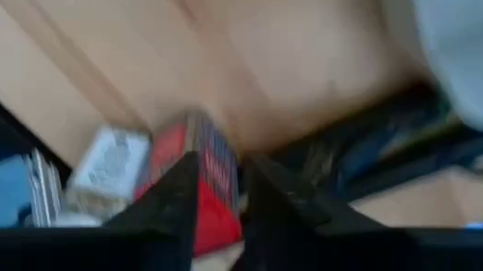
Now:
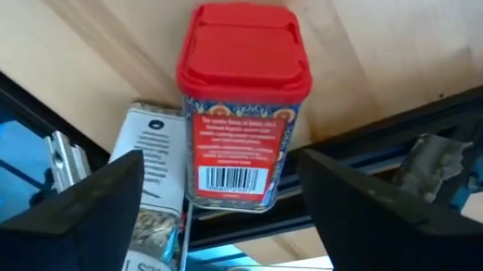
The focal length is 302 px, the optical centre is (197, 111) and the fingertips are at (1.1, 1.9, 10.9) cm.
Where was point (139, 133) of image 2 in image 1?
[103, 150]
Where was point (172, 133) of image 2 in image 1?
[130, 149]
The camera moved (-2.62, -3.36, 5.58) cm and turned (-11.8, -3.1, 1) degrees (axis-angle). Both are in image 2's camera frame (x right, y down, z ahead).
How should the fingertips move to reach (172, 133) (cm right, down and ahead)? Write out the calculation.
Match in image 1: (130, 149)
Lens distortion: small
Without the rotation = (130, 149) rotated by (11.8, 3.1, -1) degrees = (147, 87)
Shift in y = 87 - 133 = -46 px
Pixels from centre = 87 - 111 = -24 px
Depth = (focal length * move down - pixels from centre * move ahead) / shift = (302 * (-3.36) - (-24) * 5.58) / (-46) = (-1014.72 - (-133.92)) / (-46) = -880.8 / (-46) = 19.1 cm
Right of the camera = (x - centre x) * depth / focal length = (172 - 197) * 19.1 / 302 = -1.6 cm
Down from the camera = (y - centre y) * depth / focal length = (133 - 111) * 19.1 / 302 = 1.4 cm
Offset = (right, down, depth) - fingertips = (-1.6, 1.4, 19.1) - (1.1, 1.9, 10.9) = (-2.7, -0.5, 8.2) cm
Between the fingers? no
